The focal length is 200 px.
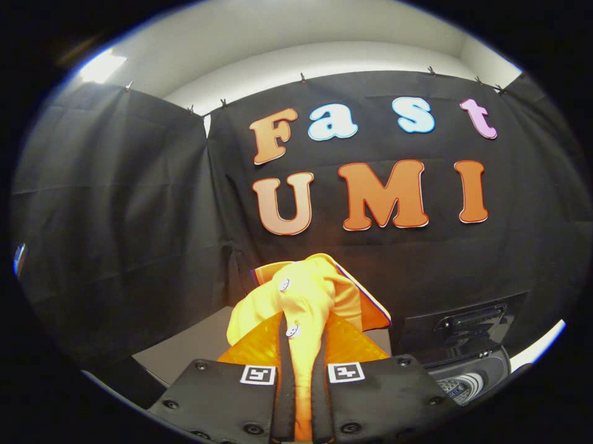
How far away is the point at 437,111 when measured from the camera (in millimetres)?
653

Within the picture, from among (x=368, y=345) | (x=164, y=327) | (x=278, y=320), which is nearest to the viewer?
(x=368, y=345)

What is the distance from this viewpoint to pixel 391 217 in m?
0.777

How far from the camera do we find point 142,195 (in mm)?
620

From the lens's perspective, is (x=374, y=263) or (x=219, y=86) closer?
(x=374, y=263)

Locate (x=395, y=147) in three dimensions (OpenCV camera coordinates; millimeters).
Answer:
(439, -388, 756)

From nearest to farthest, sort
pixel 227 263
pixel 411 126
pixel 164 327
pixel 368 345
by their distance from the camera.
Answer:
pixel 368 345 < pixel 164 327 < pixel 411 126 < pixel 227 263

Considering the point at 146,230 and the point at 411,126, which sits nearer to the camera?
the point at 146,230

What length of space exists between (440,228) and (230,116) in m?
1.366

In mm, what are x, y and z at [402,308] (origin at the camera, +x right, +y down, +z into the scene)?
(502, 473, 761)

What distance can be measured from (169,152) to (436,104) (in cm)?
138.7

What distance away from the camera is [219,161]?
3.440 feet

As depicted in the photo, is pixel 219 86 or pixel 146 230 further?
pixel 219 86

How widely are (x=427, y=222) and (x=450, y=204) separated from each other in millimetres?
153

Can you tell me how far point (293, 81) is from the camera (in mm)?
917

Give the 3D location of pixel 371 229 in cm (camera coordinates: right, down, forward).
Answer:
(32.0, 3.7, 80.9)

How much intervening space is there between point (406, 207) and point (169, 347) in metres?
0.975

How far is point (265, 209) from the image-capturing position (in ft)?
3.211

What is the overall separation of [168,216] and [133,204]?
19.3cm

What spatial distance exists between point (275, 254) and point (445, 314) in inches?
38.36

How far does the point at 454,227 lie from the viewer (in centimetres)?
67.3

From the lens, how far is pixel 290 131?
36.32 inches

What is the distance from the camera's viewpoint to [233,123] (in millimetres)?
1042
